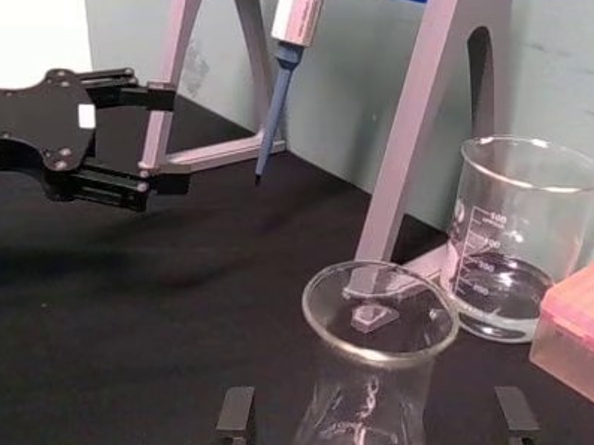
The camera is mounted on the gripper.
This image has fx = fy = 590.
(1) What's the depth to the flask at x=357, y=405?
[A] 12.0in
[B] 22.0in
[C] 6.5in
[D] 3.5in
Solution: [C]
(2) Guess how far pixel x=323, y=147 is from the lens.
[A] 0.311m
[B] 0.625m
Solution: [B]
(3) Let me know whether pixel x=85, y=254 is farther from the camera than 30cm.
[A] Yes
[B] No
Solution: [A]
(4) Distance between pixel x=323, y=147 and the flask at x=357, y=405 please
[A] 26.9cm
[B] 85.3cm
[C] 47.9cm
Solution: [C]
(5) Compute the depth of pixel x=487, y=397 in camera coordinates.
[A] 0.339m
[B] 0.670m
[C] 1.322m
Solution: [A]
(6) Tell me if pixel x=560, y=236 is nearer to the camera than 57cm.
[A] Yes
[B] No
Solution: [A]
